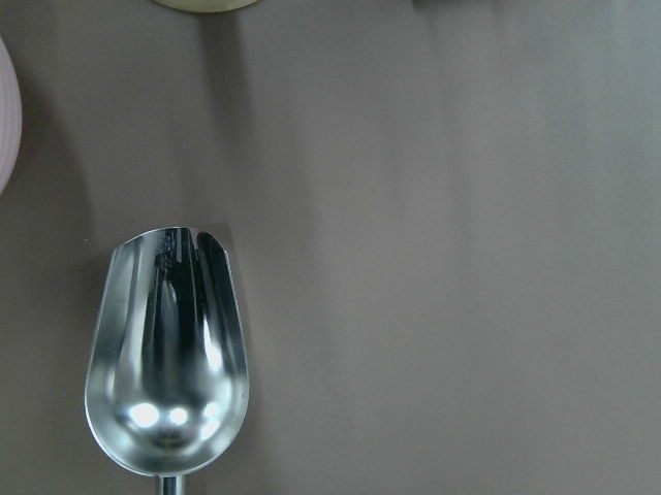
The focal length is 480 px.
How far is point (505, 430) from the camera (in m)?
0.341
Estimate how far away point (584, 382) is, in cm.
34.0
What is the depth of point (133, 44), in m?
0.297
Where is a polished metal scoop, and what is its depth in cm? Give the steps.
Location: (166, 387)
Endpoints: (150, 474), (197, 231)
Span in pixels = √((197 - 150)² + (474 - 231)²) = 248 px
Actual span ≈ 14.6 cm
Distance from the camera = focal length · actual span / span in pixels = 480 · 14.6 / 248 = 28.3 cm
